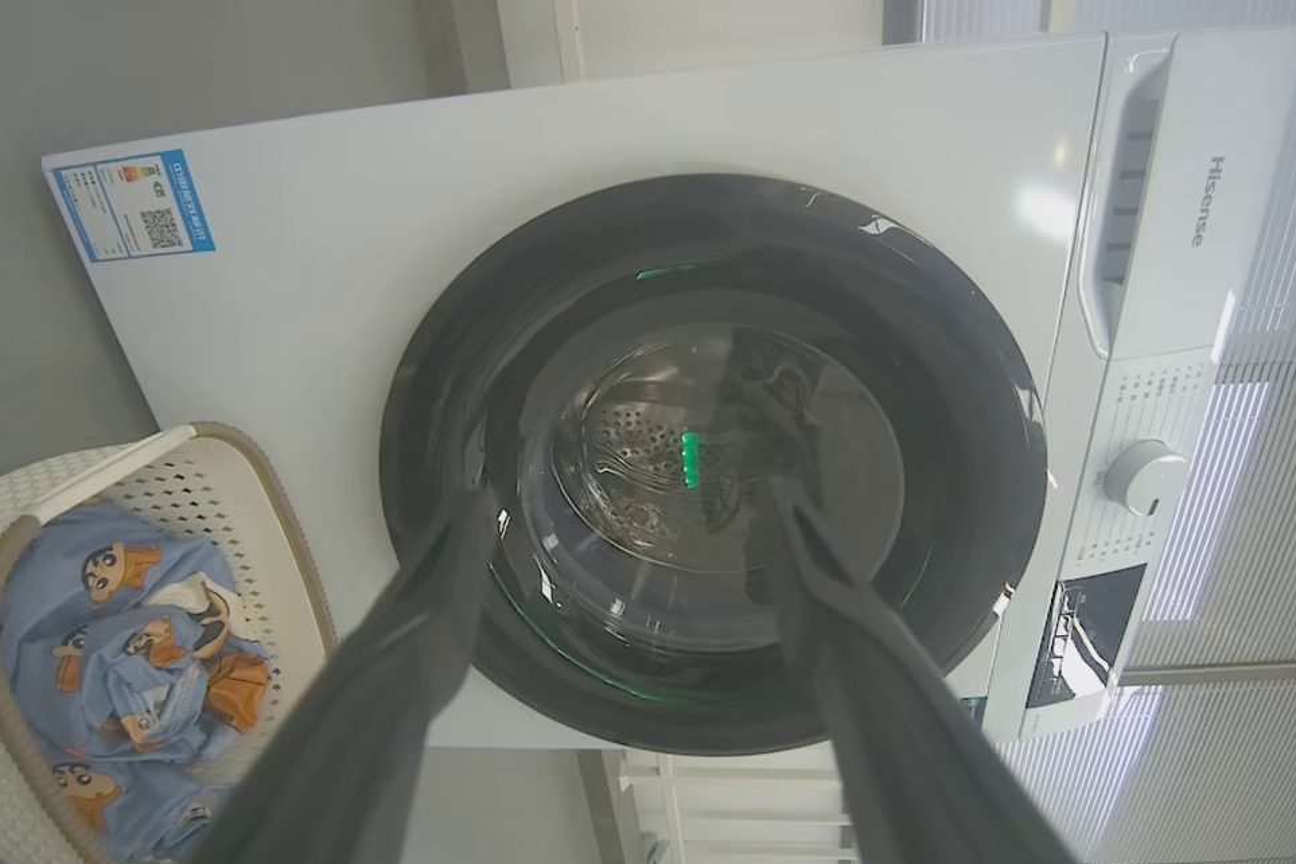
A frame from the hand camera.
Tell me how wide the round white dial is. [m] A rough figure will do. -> 0.05 meters
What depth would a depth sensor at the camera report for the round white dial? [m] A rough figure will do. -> 0.45 meters
